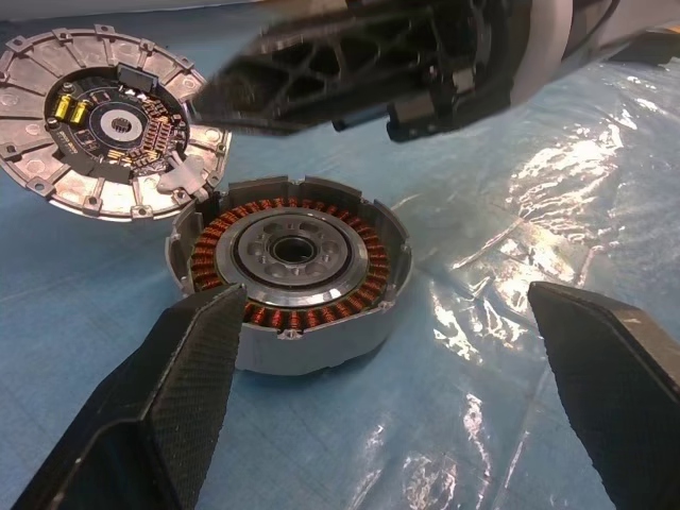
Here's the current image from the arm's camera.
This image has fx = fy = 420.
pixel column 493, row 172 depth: 31cm
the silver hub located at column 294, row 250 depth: 17cm
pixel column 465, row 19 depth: 12cm
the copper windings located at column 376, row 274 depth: 17cm
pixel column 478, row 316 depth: 20cm
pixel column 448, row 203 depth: 28cm
